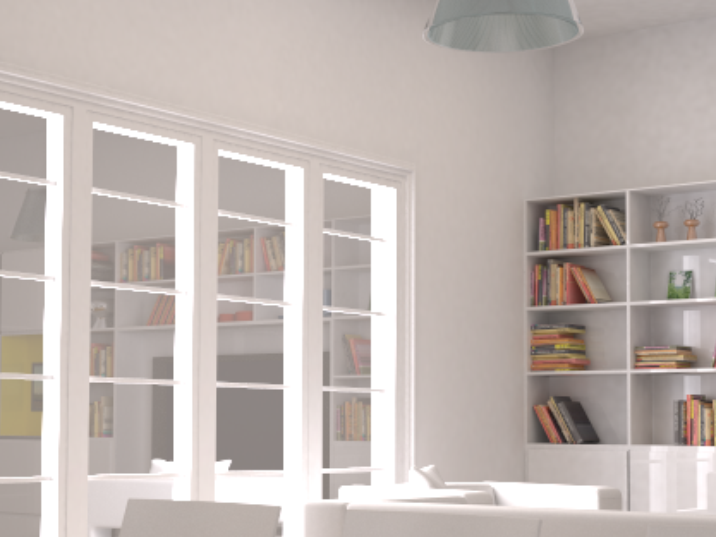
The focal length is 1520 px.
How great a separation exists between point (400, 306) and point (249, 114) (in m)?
1.51

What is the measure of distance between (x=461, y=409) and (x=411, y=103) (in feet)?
5.63

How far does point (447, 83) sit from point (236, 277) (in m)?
2.14

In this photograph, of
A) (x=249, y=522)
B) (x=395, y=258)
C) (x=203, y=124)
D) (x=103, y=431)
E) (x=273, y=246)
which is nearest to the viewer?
(x=249, y=522)

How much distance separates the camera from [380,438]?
314 inches

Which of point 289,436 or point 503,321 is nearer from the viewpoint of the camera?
point 289,436

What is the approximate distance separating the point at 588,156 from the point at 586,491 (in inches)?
116

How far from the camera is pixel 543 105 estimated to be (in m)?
9.51

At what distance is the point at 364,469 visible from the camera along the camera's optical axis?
7.84 metres

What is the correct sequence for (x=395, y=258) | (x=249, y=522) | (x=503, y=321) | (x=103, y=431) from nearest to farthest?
1. (x=249, y=522)
2. (x=103, y=431)
3. (x=395, y=258)
4. (x=503, y=321)

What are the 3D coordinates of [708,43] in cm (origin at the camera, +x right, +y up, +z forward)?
(203, 130, 906)

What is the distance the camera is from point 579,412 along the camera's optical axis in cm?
912

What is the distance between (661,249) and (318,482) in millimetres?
2689

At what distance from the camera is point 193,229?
682 centimetres

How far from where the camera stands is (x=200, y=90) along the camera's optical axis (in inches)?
272

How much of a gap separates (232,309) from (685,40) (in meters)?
3.59

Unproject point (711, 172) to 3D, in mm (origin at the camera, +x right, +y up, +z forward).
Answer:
(2035, 550, 8975)

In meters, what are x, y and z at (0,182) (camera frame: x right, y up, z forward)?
(-1.41, 0.34, 5.97)

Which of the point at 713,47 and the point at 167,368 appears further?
the point at 713,47

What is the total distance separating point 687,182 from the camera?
905 cm

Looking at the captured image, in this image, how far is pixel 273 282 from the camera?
7332 millimetres

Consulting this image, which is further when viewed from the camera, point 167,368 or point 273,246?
point 273,246

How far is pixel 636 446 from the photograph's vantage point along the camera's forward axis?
8685 mm
